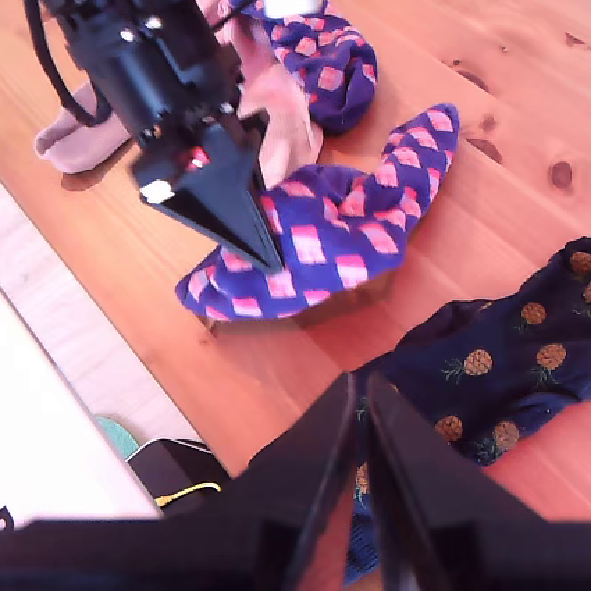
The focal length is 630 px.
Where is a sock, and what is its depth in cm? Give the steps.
Position in the image: (342, 221)
Opposite edges: (301, 168), (355, 286)
Size in the image = sqrt((355 - 301)^2 + (286 - 168)^2) = 130 px
Actual size: about 7.5 cm
Distance = focal length * actual size / size in the image = 630 * 7.5 / 130 = 36.3 cm
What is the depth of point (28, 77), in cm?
53.2
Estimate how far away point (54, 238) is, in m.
0.45
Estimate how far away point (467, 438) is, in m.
0.33
